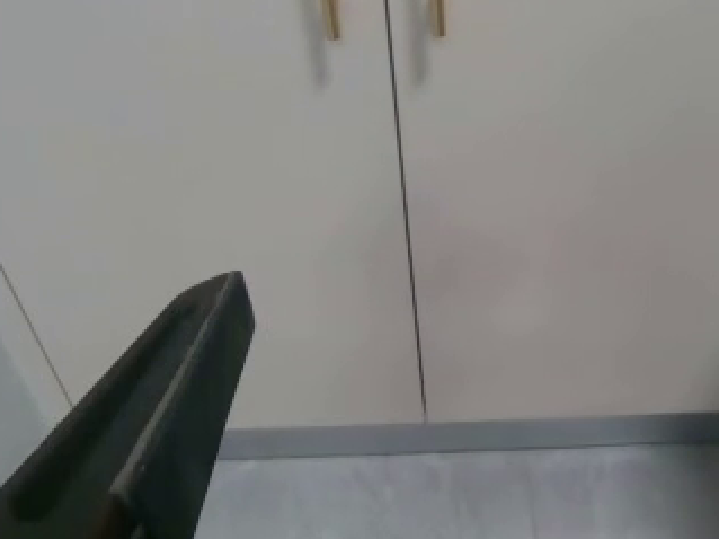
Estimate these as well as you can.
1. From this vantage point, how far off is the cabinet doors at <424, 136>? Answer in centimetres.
65.8 cm
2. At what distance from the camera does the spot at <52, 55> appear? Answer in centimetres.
64.2 cm
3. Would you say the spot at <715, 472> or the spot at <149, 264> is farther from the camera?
The spot at <715, 472>
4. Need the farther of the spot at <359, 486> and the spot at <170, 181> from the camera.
The spot at <359, 486>
